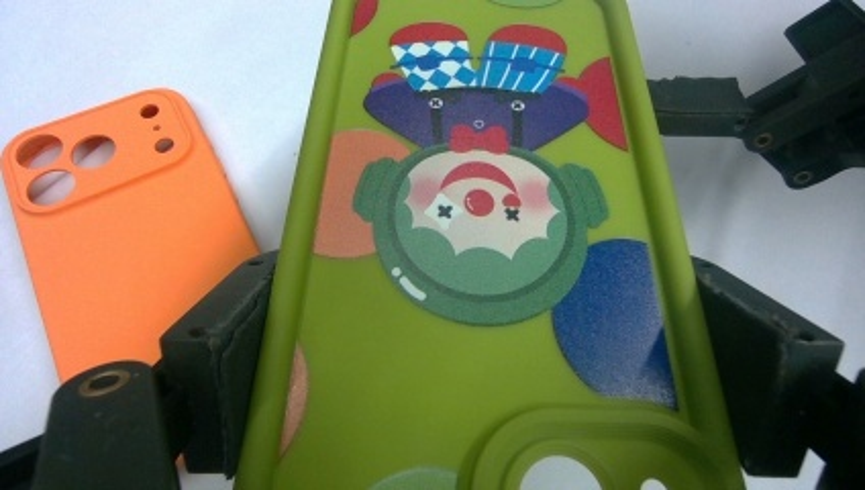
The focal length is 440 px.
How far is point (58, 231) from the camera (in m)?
0.167
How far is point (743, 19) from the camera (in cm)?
27.1
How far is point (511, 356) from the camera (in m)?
0.068
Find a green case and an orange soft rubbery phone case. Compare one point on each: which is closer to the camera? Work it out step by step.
Green case: pixel (488, 350), depth ≈ 6.8 cm
Orange soft rubbery phone case: pixel (133, 229), depth ≈ 17.1 cm
Compare the depths: 6.8 < 17.1
Answer: green case
